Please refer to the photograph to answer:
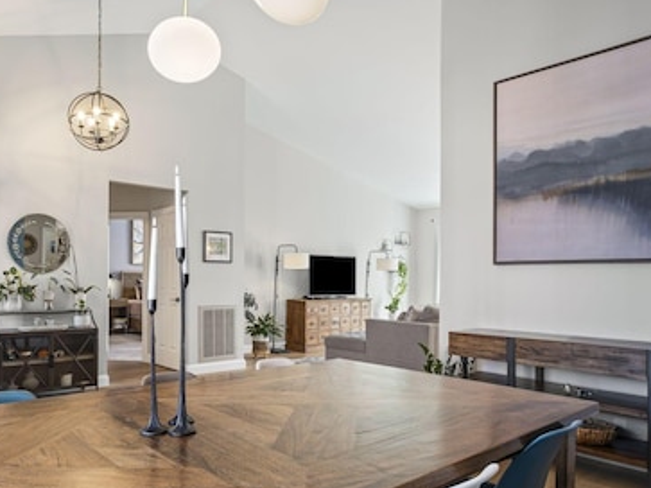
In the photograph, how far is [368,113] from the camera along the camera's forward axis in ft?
23.2

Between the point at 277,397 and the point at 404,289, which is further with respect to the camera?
the point at 404,289

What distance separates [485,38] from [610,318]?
7.15 ft

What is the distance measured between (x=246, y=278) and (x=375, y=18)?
165 inches

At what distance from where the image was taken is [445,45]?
452cm

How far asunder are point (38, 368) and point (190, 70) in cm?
365

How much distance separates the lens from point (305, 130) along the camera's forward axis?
26.5 ft

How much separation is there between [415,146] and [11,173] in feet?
16.9

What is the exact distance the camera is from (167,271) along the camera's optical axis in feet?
22.1

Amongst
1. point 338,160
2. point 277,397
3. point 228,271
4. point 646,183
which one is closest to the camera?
point 277,397

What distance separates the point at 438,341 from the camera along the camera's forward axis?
16.4ft

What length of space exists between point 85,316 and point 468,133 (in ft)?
12.3

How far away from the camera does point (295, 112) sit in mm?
7555

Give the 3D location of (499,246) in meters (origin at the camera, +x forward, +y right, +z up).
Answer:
(4.10, 1.23, -0.03)

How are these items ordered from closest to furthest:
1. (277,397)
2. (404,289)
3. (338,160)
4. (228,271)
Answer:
(277,397) < (228,271) < (338,160) < (404,289)

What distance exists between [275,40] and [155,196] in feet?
7.61

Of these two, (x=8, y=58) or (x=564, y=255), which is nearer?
(x=564, y=255)

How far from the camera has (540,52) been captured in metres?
3.97

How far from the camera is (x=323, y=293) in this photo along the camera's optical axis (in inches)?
350

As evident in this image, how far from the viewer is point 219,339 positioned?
21.4 feet

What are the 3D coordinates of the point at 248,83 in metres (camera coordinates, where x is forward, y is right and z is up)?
(7.07, -1.02, 2.05)

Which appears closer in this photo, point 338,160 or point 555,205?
point 555,205

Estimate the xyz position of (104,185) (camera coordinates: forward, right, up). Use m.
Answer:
(5.49, -2.31, 0.61)
